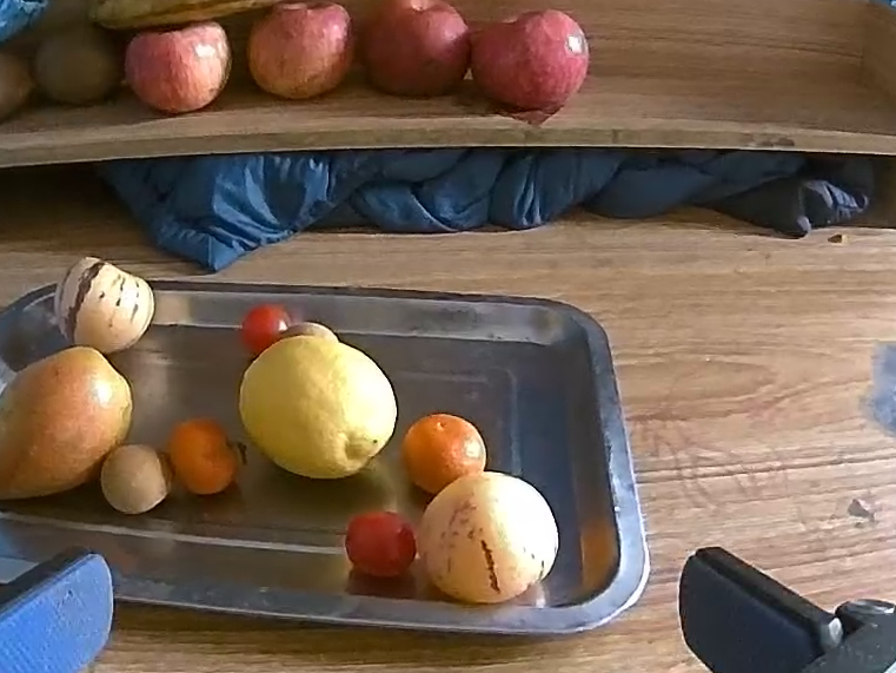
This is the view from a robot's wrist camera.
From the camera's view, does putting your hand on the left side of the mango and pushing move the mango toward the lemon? Yes
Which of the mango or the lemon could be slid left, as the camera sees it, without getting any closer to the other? The mango
